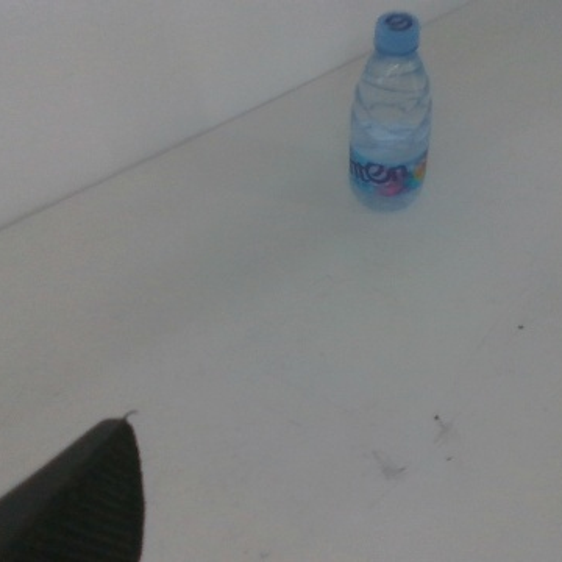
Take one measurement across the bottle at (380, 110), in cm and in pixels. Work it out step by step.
Physical size ≈ 6.1 cm
Edges: (351, 109), (429, 113)
Size in the image = sqrt((429 - 351)^2 + (113 - 109)^2) = 78 px
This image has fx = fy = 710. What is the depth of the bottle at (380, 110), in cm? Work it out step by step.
Depth = focal length * physical size / size in the image = 710 * 6.1 / 78 = 55.5 cm
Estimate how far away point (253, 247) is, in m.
0.592
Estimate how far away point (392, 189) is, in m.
0.584
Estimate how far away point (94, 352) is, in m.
0.534
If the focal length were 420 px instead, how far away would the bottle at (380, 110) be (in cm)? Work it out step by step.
Depth = focal length * physical size / size in the image = 420 * 6.1 / 78 = 32.8 cm
